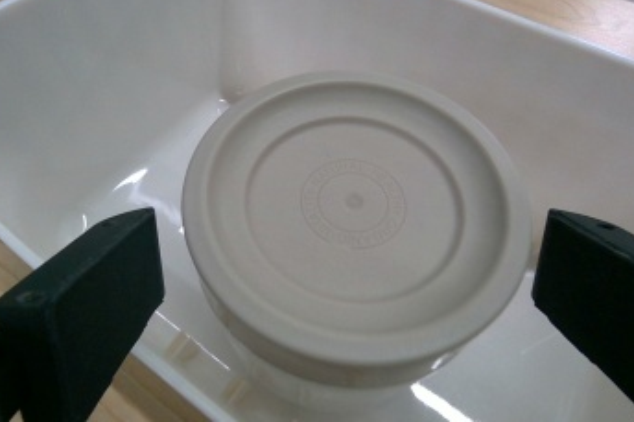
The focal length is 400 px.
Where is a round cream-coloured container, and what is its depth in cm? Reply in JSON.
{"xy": [354, 229], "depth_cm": 9.2}
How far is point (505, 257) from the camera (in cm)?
8.3
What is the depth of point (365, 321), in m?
0.078
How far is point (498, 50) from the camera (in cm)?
14.0
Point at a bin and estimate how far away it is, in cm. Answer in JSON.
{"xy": [59, 91], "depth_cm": 14.9}
